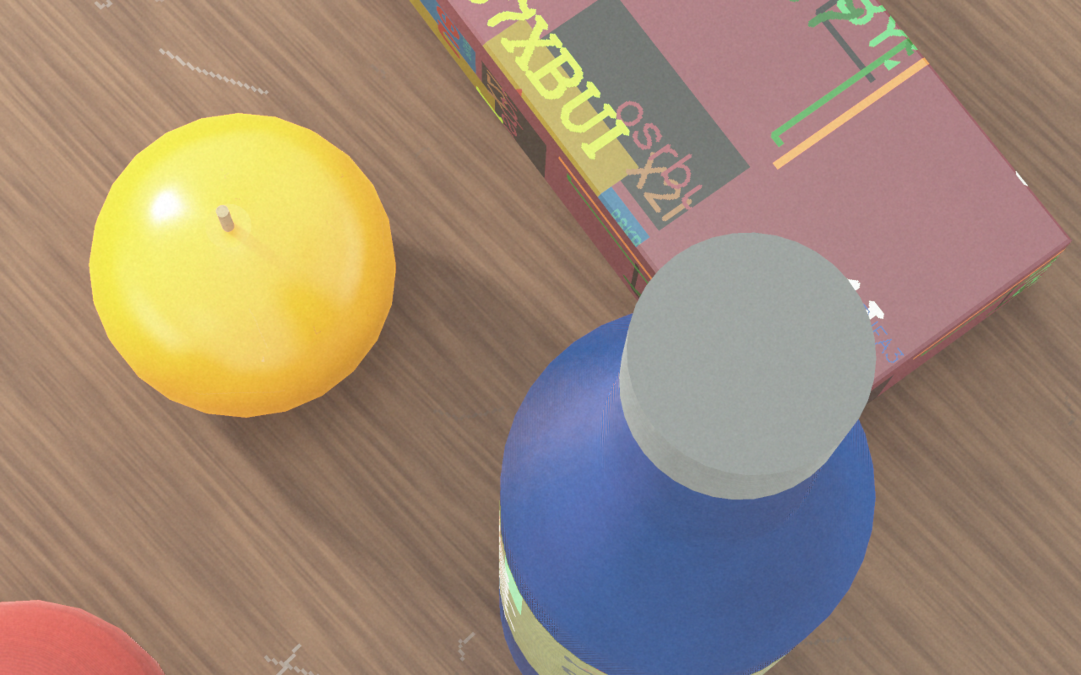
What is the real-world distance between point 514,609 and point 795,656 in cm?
10.3

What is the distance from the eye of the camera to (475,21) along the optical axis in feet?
1.615

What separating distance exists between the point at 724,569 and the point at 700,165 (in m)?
0.173

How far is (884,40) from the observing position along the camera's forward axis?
0.493 m

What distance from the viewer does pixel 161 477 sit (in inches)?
19.77

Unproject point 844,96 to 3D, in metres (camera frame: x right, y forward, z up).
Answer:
(0.065, 0.490, 0.052)

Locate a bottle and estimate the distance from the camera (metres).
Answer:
(692,472), 0.277 metres

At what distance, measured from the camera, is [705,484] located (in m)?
0.281

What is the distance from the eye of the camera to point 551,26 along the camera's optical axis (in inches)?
19.38

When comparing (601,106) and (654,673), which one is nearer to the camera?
(654,673)

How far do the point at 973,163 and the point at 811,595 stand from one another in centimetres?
16.6

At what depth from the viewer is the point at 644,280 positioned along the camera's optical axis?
0.494m

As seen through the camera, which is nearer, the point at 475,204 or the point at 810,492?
the point at 810,492

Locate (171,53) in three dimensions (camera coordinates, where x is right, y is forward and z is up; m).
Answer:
(-0.085, 0.526, 0.066)

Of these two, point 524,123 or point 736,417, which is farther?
point 524,123

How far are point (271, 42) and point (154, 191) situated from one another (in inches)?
3.10

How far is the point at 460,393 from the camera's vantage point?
1.666 feet

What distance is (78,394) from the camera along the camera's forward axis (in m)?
0.506
